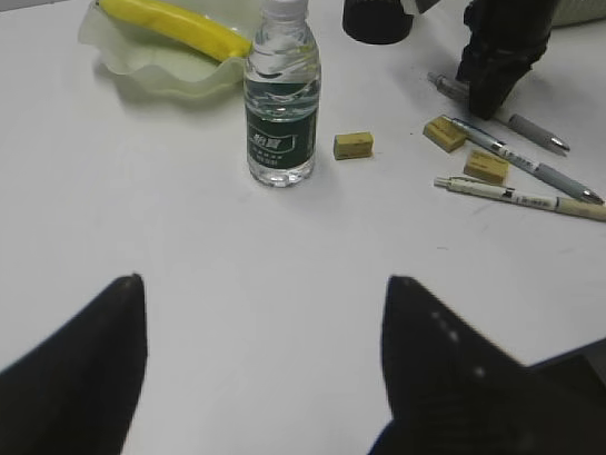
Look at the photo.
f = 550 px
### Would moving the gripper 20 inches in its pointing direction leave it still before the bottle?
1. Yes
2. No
2.

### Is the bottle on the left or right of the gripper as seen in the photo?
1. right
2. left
1.

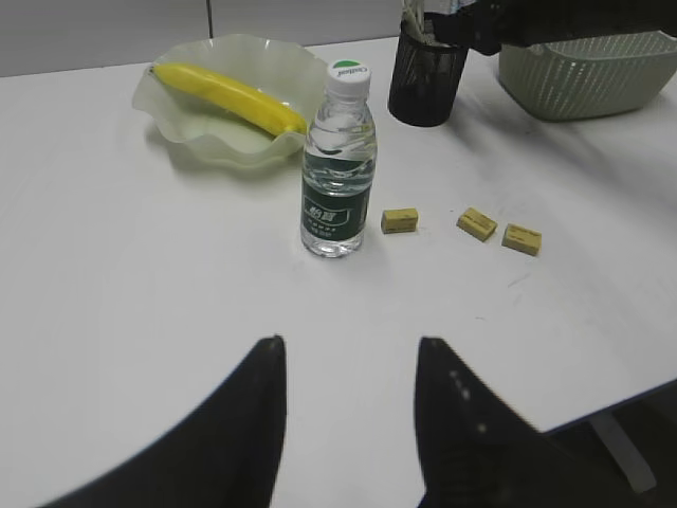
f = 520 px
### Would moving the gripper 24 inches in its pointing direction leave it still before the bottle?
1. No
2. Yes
1.

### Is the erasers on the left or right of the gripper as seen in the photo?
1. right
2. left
1.

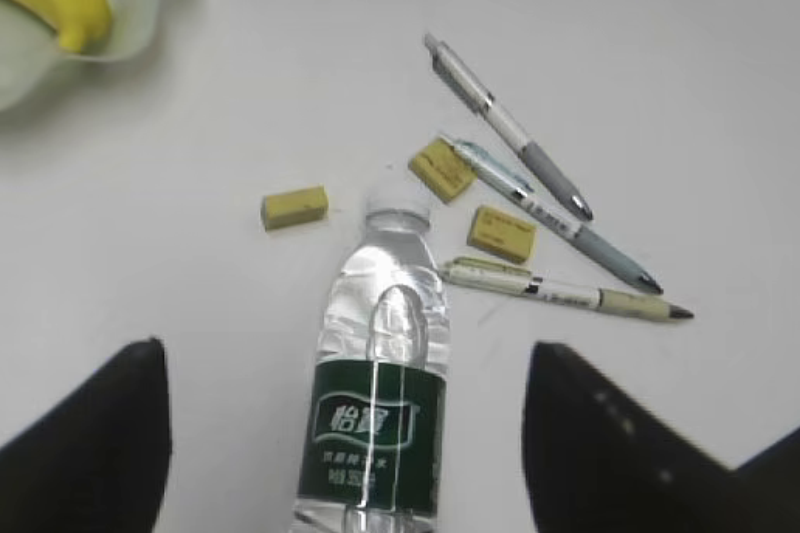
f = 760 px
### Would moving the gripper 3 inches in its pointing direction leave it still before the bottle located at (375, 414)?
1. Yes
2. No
1.

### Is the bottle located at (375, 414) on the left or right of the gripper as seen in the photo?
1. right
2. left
1.

